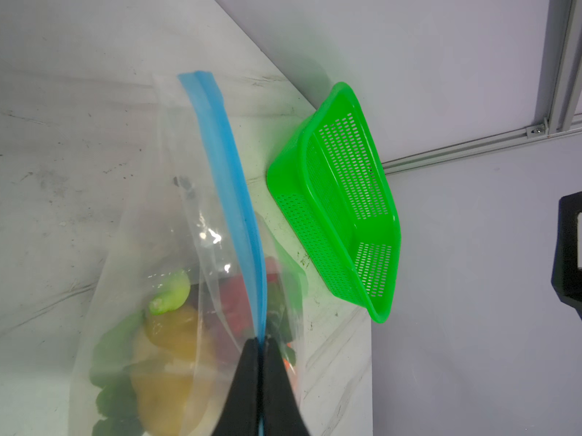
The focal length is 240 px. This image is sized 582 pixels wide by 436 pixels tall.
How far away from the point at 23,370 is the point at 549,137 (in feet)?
3.05

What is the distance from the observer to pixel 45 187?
17.8 centimetres

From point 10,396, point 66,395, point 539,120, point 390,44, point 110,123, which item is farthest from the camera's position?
point 539,120

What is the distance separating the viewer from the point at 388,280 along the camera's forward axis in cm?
53.8

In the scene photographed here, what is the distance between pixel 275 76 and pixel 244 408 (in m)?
0.48

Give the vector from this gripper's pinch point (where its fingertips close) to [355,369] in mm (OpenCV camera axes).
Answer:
(152, 268, 481)

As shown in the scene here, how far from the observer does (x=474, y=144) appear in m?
0.69

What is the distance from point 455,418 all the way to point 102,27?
90.1cm

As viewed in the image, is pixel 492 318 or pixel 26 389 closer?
pixel 26 389

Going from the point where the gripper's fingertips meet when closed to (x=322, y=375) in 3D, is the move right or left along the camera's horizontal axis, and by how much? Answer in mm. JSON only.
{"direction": "right", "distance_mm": 68}

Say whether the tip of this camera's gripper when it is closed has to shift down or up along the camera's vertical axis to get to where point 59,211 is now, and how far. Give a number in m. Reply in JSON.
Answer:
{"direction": "up", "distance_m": 0.055}

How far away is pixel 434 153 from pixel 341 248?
0.54 metres

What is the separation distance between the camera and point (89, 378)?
7.38 inches

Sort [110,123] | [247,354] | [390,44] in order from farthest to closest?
1. [390,44]
2. [110,123]
3. [247,354]

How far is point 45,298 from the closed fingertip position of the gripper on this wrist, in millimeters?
198

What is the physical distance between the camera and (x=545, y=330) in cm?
56.2

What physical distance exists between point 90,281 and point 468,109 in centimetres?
73.8

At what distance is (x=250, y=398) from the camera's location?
0.217 feet

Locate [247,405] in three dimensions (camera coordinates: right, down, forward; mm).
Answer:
(-12, 46, 64)

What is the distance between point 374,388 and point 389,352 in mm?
103

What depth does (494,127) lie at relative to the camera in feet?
2.10

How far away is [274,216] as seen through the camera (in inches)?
15.92

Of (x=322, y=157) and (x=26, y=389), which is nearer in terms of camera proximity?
(x=26, y=389)

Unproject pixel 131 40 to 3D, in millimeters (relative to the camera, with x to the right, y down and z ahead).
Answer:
(-172, -179, 244)

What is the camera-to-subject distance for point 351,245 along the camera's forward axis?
2.040 ft

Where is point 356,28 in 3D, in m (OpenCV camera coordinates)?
(0.106, -0.293, 0.419)

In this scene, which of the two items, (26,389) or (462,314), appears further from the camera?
(462,314)
